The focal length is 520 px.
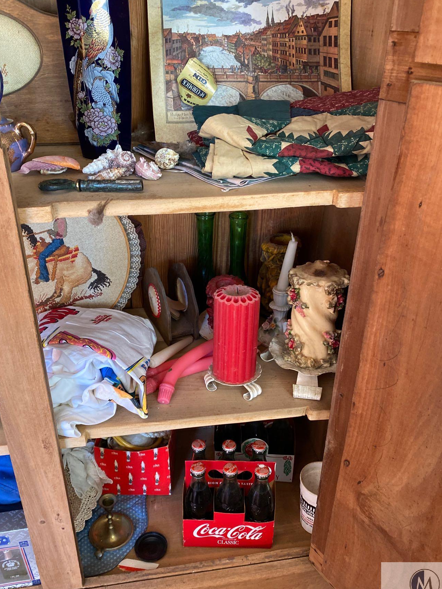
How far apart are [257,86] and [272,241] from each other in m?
0.37

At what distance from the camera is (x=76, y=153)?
3.20 feet

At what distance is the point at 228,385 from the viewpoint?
1.08 m

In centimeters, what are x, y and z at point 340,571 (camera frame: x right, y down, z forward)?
(24, 57, 105)

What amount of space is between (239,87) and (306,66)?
157mm

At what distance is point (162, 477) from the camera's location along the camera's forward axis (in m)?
1.27

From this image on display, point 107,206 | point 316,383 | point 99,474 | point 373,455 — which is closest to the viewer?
point 107,206

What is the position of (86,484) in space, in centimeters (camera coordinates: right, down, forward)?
(-32, 46, 123)

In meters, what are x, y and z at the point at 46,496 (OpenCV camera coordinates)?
(-0.32, 0.38, 0.95)

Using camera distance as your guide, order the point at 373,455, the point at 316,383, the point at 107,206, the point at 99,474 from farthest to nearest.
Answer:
the point at 99,474, the point at 316,383, the point at 373,455, the point at 107,206

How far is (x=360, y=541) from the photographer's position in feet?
3.19

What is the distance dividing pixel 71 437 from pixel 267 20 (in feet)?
2.96

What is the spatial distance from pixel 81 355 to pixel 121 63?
0.53 metres

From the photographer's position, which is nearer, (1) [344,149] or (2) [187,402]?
(1) [344,149]

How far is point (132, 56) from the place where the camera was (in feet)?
3.46

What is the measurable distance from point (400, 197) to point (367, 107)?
29 cm

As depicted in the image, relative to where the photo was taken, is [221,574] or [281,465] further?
[281,465]

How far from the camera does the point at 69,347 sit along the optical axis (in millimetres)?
1004

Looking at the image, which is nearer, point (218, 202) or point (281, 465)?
point (218, 202)

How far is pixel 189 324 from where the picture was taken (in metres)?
1.22

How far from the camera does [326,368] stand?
1068 mm

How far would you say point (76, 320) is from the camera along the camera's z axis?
112 centimetres

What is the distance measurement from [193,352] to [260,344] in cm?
18
